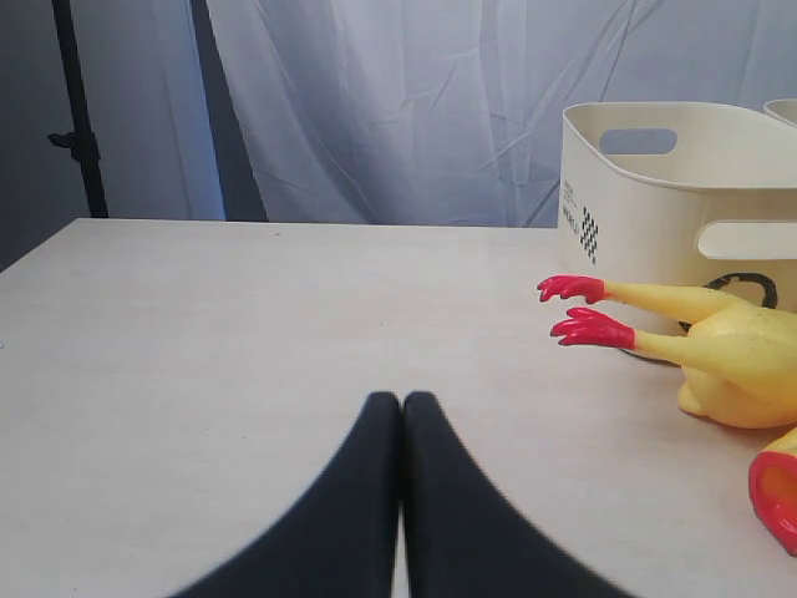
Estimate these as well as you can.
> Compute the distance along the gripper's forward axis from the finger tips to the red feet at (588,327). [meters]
0.219 m
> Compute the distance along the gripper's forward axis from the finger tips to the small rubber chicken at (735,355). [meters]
0.213 m
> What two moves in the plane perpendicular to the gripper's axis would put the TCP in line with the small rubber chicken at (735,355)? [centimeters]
19.1 cm right and 9.7 cm down
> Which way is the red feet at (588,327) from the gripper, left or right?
right
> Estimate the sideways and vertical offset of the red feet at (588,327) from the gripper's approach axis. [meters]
0.108 m right and 0.082 m down
